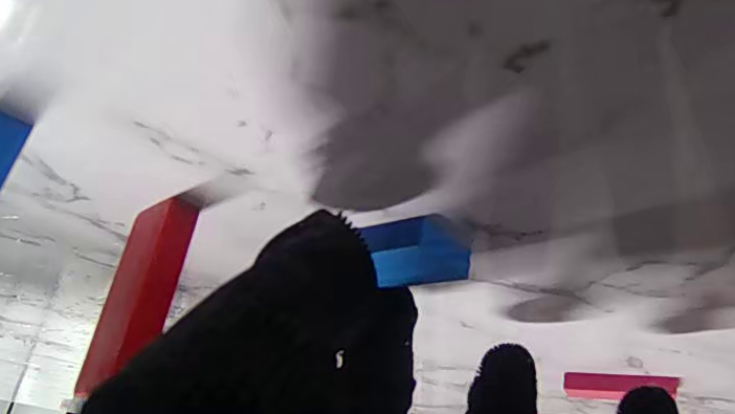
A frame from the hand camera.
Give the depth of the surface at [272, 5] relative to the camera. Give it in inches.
3.0 in
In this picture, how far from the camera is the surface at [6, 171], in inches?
4.5 in
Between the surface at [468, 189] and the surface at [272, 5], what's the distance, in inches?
1.9 in
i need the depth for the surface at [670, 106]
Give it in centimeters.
7.5 cm
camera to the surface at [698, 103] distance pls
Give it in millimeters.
73 mm
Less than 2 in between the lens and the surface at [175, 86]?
No
